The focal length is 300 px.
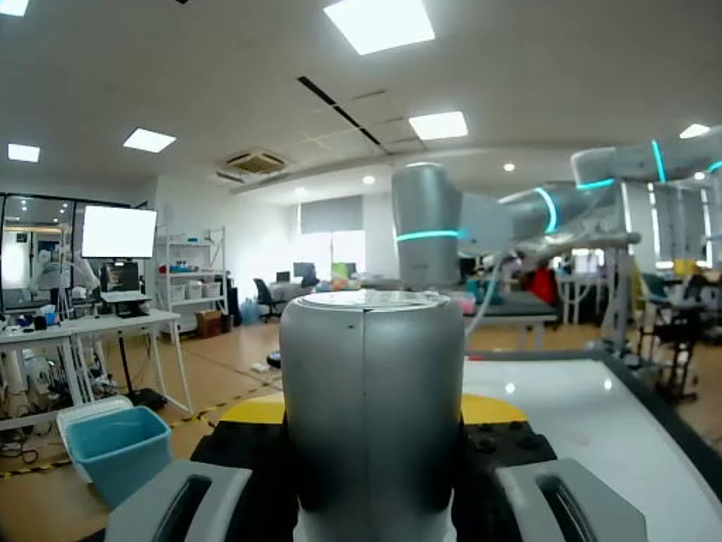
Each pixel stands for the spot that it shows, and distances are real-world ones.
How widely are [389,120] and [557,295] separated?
3.343 meters

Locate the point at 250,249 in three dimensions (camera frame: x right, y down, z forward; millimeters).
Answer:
(-2063, -400, 5292)

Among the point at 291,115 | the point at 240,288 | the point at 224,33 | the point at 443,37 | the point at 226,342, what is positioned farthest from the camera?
the point at 240,288

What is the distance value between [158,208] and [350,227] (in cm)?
337.9

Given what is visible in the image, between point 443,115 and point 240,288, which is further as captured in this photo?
point 240,288

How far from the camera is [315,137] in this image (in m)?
3.409

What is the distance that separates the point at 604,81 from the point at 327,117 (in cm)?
285.2

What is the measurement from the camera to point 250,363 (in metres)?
2.950

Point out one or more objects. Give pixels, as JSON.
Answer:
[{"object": "probe", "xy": [372, 441]}]

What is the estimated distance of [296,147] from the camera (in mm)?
3661

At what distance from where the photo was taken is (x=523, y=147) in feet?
10.731

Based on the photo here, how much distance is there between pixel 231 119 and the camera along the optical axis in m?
2.673

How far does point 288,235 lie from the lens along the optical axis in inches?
234.82

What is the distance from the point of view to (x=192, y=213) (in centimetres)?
438.9

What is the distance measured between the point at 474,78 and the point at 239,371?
3.527 metres

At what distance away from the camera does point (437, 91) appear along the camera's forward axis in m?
2.366

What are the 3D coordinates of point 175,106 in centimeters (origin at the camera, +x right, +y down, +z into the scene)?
(-185.4, -159.2, 219.1)

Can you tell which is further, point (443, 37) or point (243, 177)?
point (243, 177)
